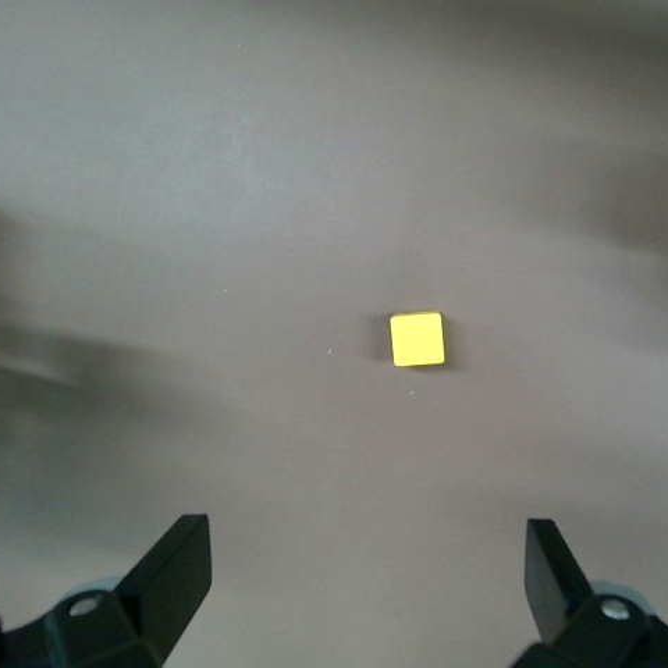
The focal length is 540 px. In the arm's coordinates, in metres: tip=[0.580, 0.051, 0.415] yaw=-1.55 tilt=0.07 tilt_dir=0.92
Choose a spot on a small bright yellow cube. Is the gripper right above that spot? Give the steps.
Small bright yellow cube: pixel (419, 344)
Where the gripper would land: (417, 364)
Gap right in the picture ~ 0.005 m
Gap up in the picture ~ 0.025 m
Picture right, in the arm's axes = (cos(yaw), sin(yaw)) = (cos(-1.55), sin(-1.55)) = (0.021, -1.000)
Picture up, in the arm's axes = (-sin(yaw), cos(yaw)) = (1.000, 0.021)
Move = gap right * picture right + gap up * picture up = 0.005 * (0.021, -1.000) + 0.025 * (1.000, 0.021) = (0.025, -0.004) m
New position = tip + move = (0.580, 0.051) + (0.025, -0.004) = (0.605, 0.047) m
Distance to move = sqrt(0.025**2 + (-0.004)**2) = 0.025 m
Lined up (within 0.02 m)? 0.025 >= 0.02, so no
